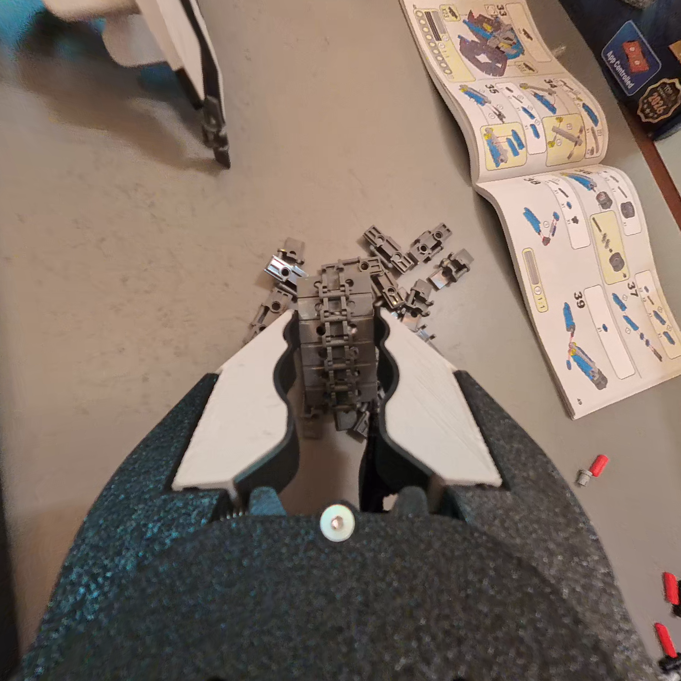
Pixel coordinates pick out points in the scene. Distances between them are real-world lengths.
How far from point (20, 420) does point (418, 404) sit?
19.3 cm

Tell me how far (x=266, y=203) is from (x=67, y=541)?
210 mm

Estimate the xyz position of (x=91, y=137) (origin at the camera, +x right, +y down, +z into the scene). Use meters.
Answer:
(-0.154, -0.125, 0.177)

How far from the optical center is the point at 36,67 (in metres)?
0.18

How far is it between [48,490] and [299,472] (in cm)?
12.1

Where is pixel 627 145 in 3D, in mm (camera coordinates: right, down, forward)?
(262, -178, 262)

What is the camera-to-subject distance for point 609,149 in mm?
257

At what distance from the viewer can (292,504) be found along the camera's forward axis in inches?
6.17

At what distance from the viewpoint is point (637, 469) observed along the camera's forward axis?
0.20 m

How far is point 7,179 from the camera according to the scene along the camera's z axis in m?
0.16

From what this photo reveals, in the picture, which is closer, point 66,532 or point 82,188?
point 66,532

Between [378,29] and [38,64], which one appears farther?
[378,29]

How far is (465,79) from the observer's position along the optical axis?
230 millimetres

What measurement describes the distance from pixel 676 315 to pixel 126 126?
1.405 ft

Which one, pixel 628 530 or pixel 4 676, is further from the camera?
pixel 628 530

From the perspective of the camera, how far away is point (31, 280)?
0.15 metres

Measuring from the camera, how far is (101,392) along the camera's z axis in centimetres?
15.1
